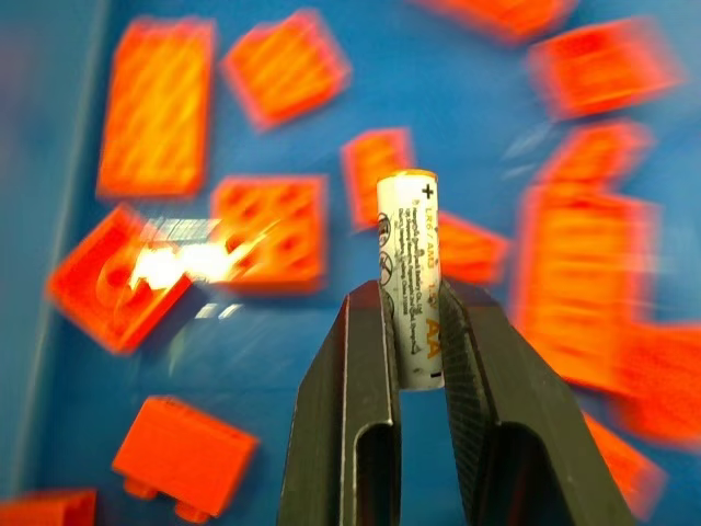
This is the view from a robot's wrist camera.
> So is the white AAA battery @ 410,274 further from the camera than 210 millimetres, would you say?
No.
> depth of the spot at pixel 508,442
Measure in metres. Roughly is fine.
~0.06 metres.
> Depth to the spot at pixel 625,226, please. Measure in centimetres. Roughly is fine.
~15 centimetres.
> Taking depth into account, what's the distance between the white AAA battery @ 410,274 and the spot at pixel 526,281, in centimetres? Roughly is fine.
~7 centimetres.
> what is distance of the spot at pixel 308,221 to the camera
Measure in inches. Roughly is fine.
~5 inches.
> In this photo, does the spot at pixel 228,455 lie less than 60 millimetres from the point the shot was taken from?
No.
